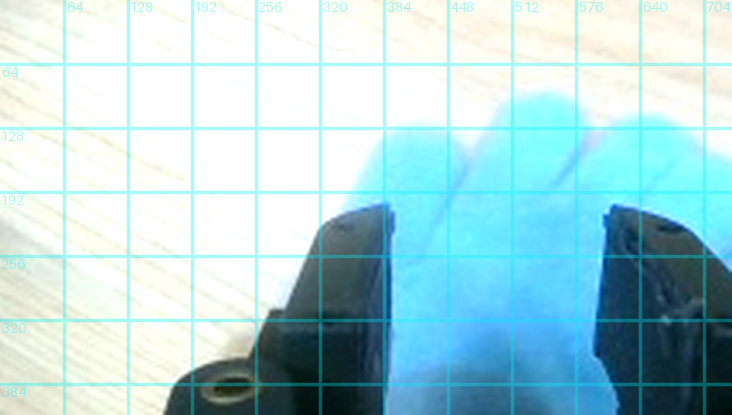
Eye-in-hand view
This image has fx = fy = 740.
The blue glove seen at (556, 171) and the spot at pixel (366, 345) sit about 8.9 cm from each other.
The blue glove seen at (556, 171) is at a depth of 15.2 cm.
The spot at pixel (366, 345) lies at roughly 7.5 cm from the camera.
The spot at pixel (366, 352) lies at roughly 7.5 cm from the camera.
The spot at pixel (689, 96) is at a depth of 16.6 cm.
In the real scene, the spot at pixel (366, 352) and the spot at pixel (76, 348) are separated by 10.3 cm, point to point.
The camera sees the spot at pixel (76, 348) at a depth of 15.7 cm.
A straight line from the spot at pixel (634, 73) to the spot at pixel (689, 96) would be 1.4 cm long.
